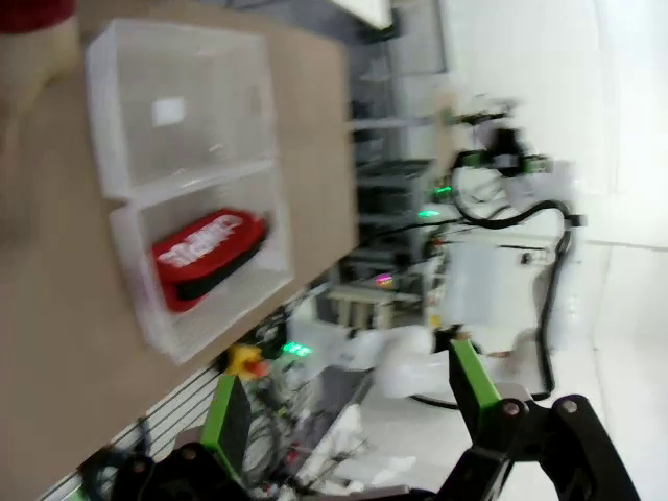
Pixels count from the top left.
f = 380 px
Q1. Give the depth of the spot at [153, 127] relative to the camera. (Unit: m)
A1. 0.45 m.

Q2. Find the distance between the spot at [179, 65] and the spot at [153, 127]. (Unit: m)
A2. Around 0.11 m.

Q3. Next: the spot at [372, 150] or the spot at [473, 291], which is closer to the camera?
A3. The spot at [473, 291] is closer to the camera.

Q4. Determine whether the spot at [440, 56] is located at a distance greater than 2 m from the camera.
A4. Yep.

